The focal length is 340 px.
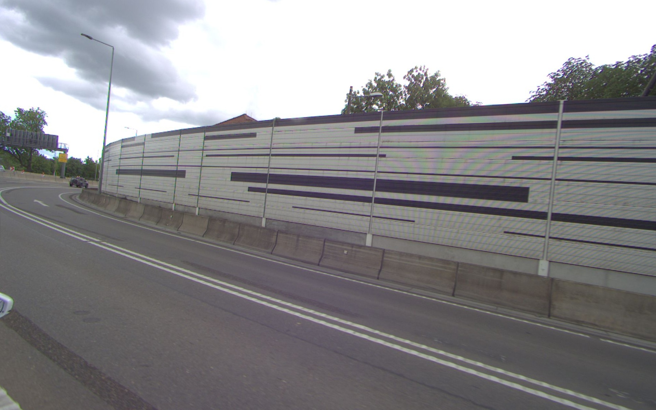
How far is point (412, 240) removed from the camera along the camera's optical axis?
10596 mm

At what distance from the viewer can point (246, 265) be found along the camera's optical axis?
8940 millimetres

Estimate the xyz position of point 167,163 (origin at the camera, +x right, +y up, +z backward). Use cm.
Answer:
(-938, 284, -1953)

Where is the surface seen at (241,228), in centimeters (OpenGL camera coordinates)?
(-336, -51, -1284)

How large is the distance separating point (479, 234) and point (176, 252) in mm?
8552

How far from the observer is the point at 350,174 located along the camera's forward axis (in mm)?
11862

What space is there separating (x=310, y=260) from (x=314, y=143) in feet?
15.0

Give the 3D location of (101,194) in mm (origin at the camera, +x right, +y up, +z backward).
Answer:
(-18770, 1549, -27790)

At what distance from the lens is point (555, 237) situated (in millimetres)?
8672

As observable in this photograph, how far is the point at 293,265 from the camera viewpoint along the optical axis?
10.1 m

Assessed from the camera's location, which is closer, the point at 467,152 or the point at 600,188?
the point at 600,188

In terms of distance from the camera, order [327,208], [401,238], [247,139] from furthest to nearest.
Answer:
1. [247,139]
2. [327,208]
3. [401,238]

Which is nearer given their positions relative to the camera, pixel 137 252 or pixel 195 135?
pixel 137 252

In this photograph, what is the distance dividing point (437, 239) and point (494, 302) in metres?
2.68

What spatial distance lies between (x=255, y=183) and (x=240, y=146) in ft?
6.74

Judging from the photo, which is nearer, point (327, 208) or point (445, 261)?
point (445, 261)

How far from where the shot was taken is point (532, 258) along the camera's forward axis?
29.3 ft

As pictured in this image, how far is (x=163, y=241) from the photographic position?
11318 mm

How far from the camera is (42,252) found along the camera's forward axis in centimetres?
700

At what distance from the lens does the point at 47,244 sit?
26.2ft

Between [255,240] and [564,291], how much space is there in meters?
9.31

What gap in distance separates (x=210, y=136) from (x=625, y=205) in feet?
52.6

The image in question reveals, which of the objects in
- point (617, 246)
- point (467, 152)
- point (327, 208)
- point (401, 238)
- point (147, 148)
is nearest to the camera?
point (617, 246)
